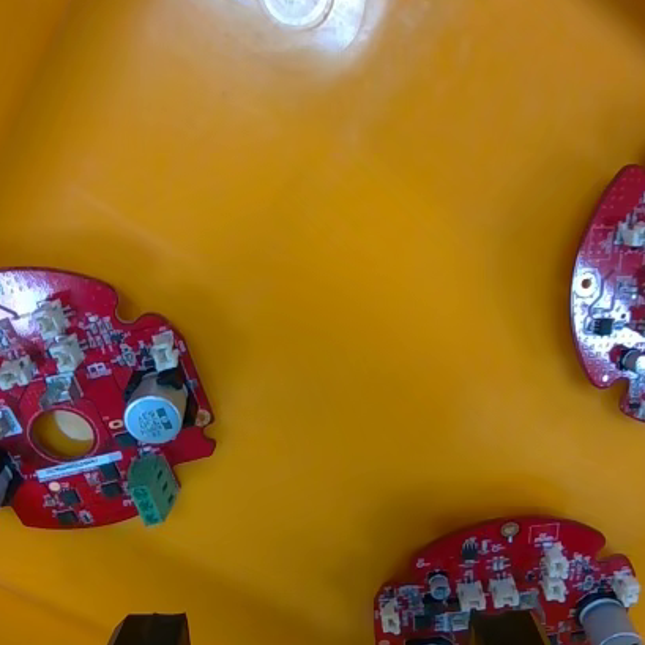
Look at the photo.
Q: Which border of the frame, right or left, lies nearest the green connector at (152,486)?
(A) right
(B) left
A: B
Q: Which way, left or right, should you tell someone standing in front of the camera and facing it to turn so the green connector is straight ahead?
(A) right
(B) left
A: A
